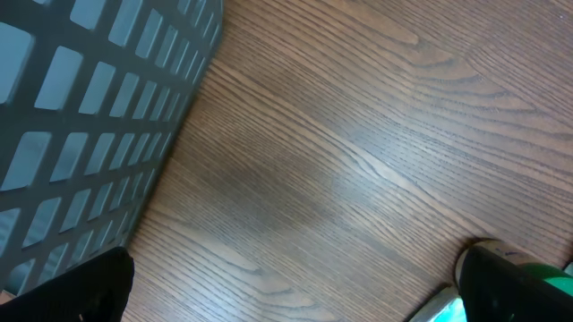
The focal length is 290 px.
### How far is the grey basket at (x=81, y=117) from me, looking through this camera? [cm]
13.5

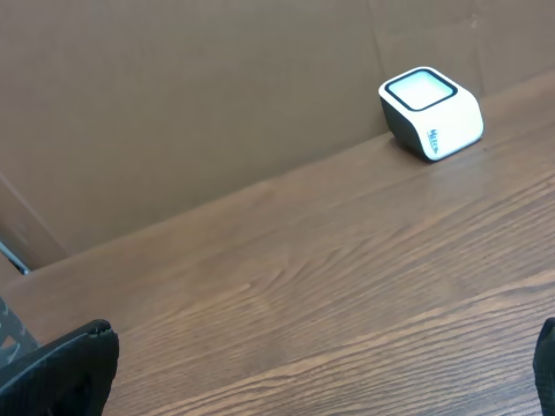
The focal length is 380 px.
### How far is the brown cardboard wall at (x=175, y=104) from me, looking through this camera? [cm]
60.0

